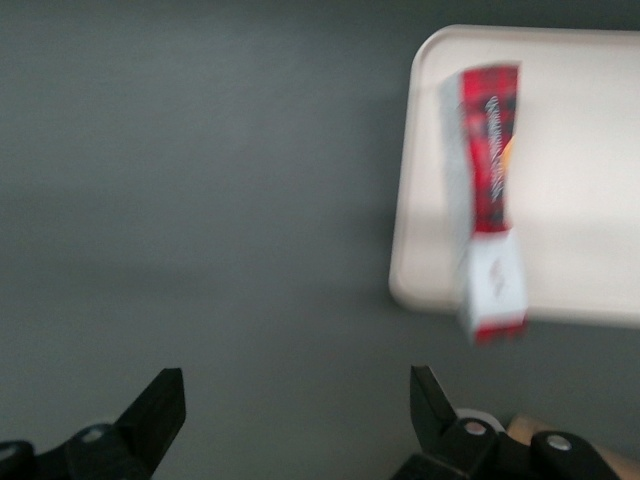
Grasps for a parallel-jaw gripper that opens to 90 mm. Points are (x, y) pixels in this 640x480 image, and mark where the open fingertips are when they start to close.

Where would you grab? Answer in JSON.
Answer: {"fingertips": [[448, 217], [509, 208]]}

